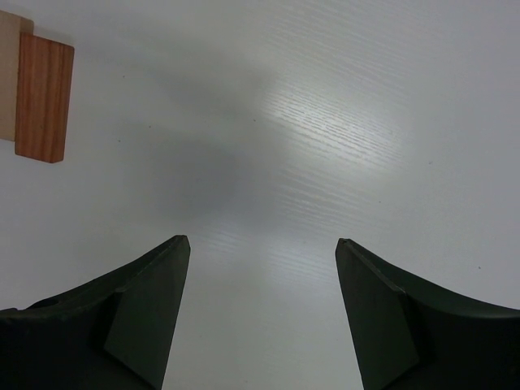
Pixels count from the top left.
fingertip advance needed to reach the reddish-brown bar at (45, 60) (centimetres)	14.2
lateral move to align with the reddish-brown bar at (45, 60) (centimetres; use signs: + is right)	-15.2
